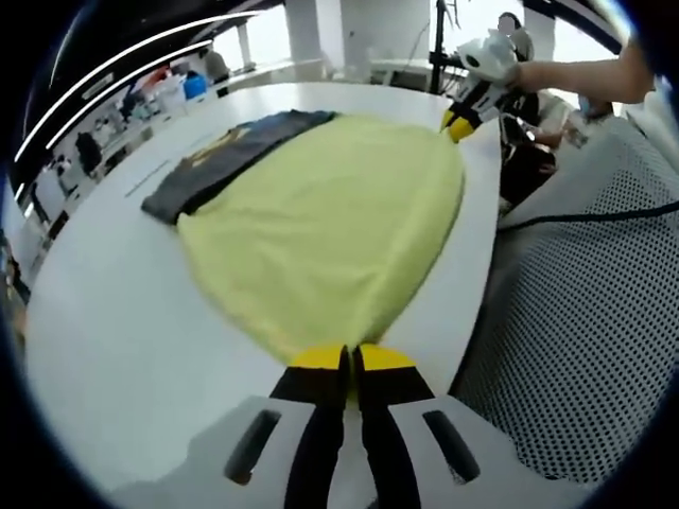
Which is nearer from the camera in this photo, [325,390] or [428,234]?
[325,390]

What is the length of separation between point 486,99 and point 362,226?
0.280m

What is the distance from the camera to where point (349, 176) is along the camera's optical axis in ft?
0.744

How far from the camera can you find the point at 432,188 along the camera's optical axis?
20.8cm

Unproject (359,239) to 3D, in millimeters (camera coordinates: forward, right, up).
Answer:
(169, 7, 8)

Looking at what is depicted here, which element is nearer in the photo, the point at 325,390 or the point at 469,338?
the point at 325,390

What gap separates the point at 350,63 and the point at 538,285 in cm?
497.1

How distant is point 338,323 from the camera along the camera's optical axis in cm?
12.8

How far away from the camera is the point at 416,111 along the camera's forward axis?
0.383m

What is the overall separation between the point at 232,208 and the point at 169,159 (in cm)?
35.9

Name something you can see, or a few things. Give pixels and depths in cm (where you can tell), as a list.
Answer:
- white table [117, 329]
- black cable [593, 217]
- yellow garment [318, 223]: 18.5 cm
- dark folded garment [228, 159]: 27.9 cm

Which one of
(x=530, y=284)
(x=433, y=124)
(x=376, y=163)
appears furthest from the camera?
(x=433, y=124)

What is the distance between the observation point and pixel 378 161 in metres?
0.244

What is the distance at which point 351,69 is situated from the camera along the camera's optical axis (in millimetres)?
2699

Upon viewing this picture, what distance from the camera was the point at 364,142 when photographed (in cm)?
27.8

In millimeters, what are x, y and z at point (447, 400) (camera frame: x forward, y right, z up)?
(58, 33, -50)

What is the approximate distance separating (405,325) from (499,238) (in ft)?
0.451

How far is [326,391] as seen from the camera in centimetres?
6.9
